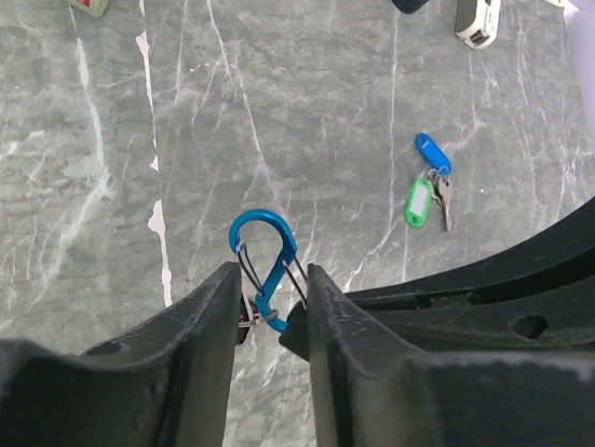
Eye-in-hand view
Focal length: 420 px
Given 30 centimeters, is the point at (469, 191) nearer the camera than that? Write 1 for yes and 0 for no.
0
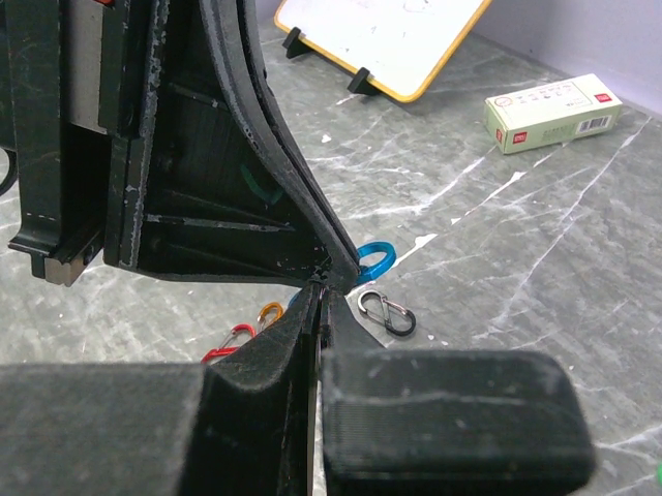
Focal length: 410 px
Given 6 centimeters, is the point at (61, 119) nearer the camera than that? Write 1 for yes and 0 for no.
0
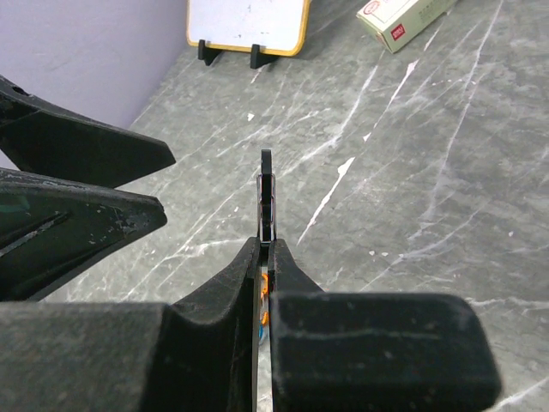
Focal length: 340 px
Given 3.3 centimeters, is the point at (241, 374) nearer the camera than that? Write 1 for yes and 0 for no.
0
